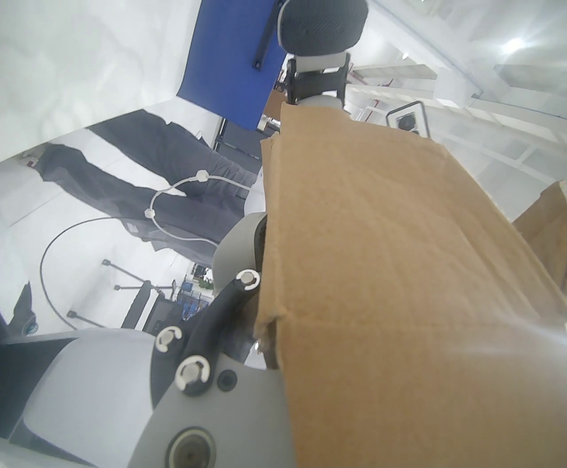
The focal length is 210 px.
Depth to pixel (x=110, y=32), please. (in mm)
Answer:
About 201 millimetres.
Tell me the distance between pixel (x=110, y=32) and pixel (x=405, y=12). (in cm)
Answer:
Roughly 706.4 centimetres.
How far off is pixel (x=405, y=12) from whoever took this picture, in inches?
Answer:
Roughly 170.3 inches.
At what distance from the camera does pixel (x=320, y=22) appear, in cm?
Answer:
The depth is 12.7 centimetres.
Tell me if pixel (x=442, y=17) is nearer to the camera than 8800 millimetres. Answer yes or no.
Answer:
Yes.
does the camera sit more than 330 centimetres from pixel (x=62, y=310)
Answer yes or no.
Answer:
No.
